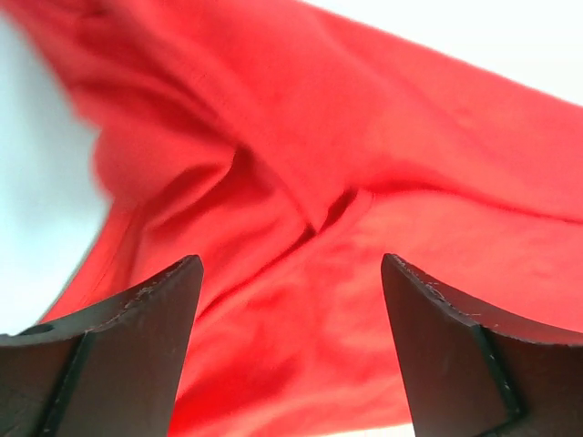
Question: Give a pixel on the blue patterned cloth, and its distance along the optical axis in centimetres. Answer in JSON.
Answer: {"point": null, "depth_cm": null}

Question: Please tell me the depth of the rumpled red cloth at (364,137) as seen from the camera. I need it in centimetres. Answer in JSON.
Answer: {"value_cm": 17.9}

